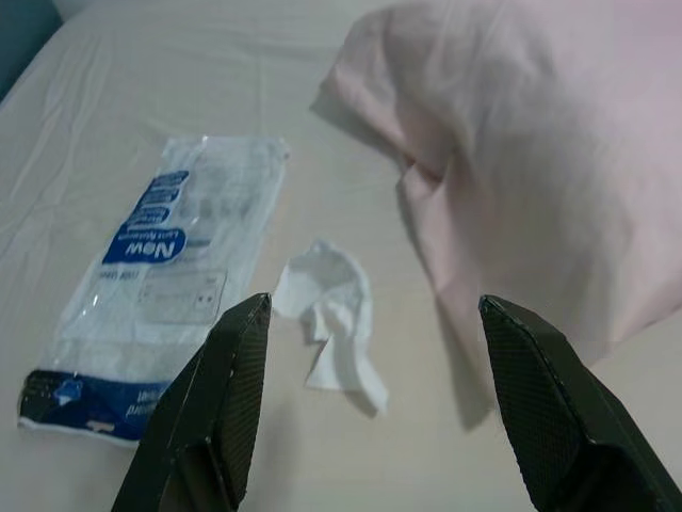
how far past the tissue located at (330, 321) is the spot at pixel (104, 246), depth-wise Roughly 0.112 metres
